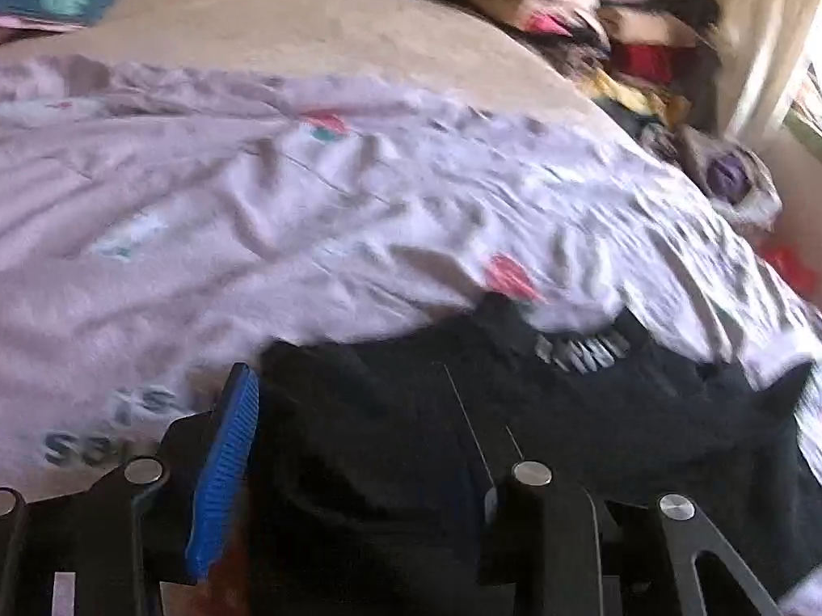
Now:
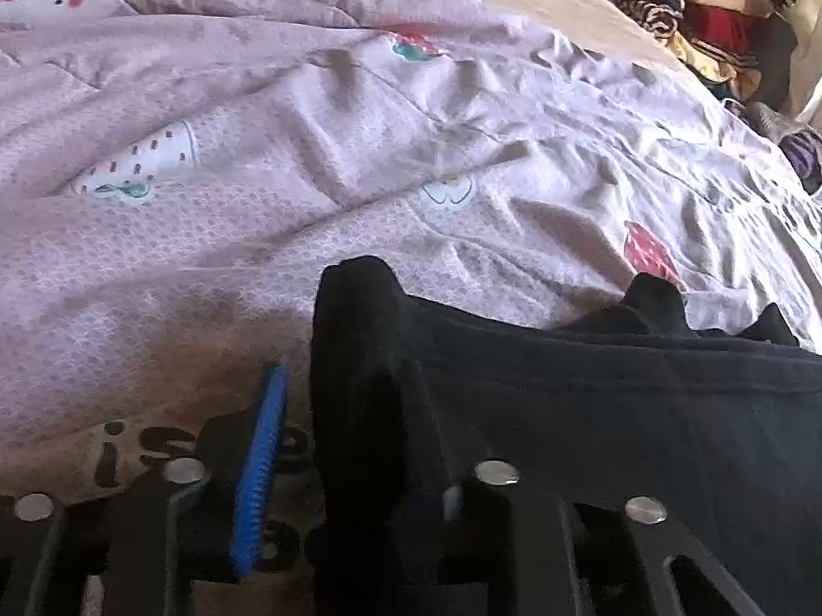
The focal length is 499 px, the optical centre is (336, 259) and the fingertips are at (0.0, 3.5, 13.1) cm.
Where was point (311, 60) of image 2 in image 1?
[244, 149]
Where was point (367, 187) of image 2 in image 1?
[282, 244]
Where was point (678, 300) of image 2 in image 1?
[524, 308]
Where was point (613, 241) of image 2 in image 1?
[470, 269]
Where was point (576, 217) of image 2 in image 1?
[439, 254]
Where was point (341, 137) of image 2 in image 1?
[264, 209]
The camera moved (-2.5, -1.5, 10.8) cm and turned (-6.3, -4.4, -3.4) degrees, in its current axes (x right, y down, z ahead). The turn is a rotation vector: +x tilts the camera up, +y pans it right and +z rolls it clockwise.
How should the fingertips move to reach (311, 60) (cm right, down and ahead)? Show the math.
Match in image 1: (244, 149)
Lens distortion: too large to triangulate
Depth by eye ≈ 31.2 cm
Right of the camera ≈ -1.7 cm
Down from the camera ≈ -13.2 cm
From the fingertips = (right, down, depth) − fingertips = (-1.7, -13.2, 31.2) − (0.0, 3.5, 13.1) = (-1.7, -16.7, 18.1) cm
Is that point where the fingertips would close? no
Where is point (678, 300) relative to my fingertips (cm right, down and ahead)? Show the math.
Match in image 1: (524, 308)
Lens distortion: too large to triangulate
Depth by eye ≈ 19.6 cm
Right of the camera ≈ 16.2 cm
Down from the camera ≈ 2.0 cm
From the fingertips = (right, down, depth) − fingertips = (16.2, 2.0, 19.6) − (0.0, 3.5, 13.1) = (16.2, -1.5, 6.5) cm
Is that point where the fingertips would close? no
